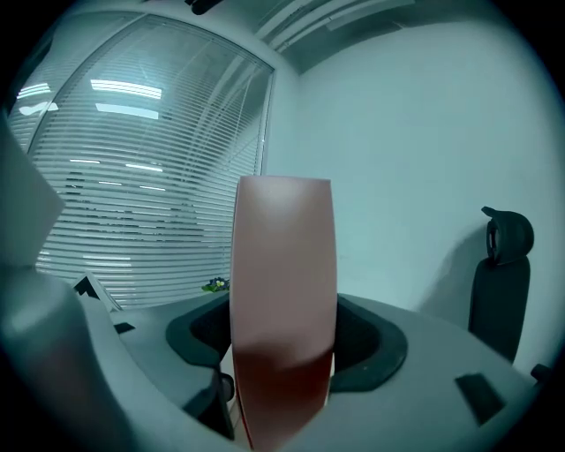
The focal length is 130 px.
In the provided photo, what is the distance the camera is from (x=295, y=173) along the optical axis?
2.810 feet

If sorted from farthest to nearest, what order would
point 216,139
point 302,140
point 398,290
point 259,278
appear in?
point 302,140 > point 216,139 > point 398,290 > point 259,278

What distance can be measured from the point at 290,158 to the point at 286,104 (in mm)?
475

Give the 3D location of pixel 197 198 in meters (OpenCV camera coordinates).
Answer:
(-0.353, -0.116, 0.486)

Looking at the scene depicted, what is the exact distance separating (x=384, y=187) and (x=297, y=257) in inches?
25.53

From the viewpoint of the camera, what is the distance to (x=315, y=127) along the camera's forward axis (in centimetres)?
77.6

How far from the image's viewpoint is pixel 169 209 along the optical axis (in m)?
0.41

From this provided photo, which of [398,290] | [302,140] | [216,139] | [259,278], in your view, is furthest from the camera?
[302,140]

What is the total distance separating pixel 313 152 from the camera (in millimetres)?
778

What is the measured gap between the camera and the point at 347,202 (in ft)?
2.05

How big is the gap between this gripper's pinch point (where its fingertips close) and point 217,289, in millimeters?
411

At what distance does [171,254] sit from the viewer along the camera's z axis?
0.41m

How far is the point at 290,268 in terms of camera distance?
6.6cm

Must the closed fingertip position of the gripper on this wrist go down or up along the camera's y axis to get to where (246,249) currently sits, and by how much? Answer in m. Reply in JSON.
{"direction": "up", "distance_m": 0.041}

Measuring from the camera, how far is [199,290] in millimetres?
469

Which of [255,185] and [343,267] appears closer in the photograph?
[255,185]

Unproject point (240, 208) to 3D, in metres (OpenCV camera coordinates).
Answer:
(-0.024, -0.010, 0.071)

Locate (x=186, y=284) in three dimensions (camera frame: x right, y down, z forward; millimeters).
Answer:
(-383, 231, 436)

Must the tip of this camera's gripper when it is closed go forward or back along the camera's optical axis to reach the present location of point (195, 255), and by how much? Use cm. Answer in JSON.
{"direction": "forward", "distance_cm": 36.7}

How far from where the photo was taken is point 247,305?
0.06 meters

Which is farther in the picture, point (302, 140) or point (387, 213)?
point (302, 140)

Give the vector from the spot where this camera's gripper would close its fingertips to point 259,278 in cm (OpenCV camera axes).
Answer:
(-0.5, -2.7, -4.3)

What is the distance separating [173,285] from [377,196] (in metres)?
0.93

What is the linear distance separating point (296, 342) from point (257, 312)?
1.08 inches

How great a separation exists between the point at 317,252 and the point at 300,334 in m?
0.04

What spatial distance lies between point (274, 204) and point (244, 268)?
3.8 cm

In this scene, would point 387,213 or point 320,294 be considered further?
point 387,213
